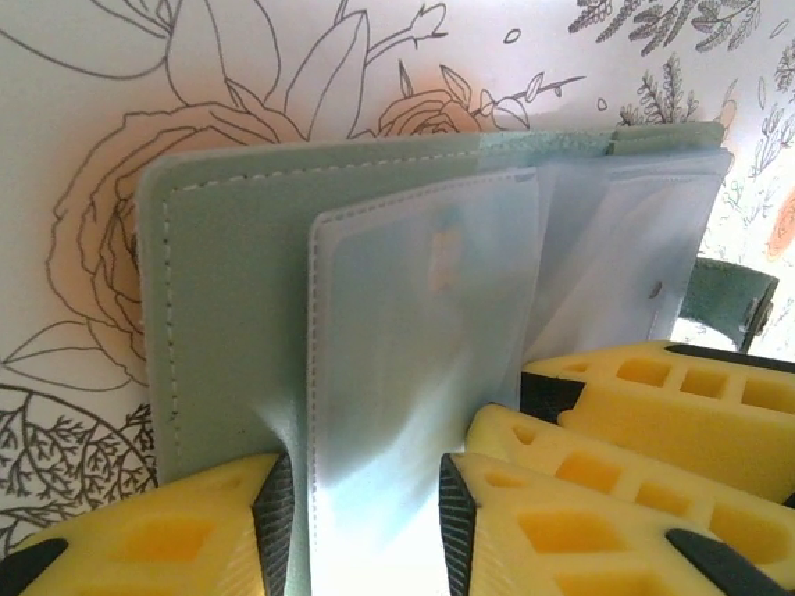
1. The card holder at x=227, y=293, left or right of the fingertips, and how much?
left: 0.8 in
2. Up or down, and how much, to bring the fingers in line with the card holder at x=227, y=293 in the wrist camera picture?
up: 1.5 in
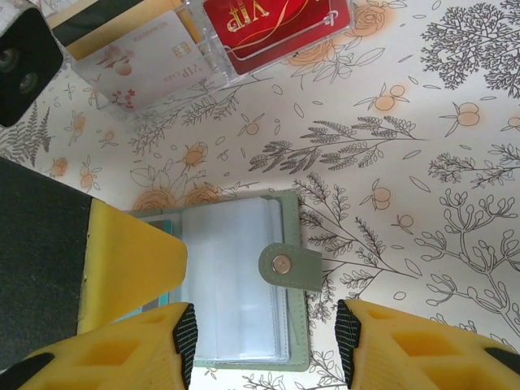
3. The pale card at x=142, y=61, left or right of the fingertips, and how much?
left: 3.5 in
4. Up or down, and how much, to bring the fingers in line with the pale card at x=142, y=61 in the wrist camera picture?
up: 2.5 in
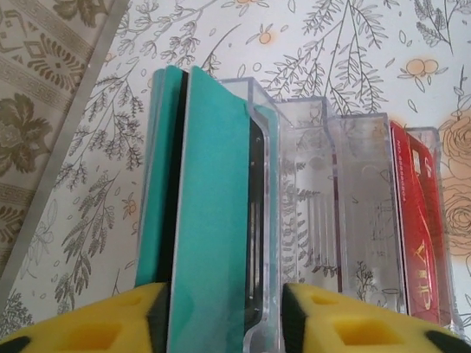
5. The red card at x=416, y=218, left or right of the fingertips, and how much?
right: 3.3 in
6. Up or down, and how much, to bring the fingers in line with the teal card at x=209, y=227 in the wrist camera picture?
up: 0.5 in
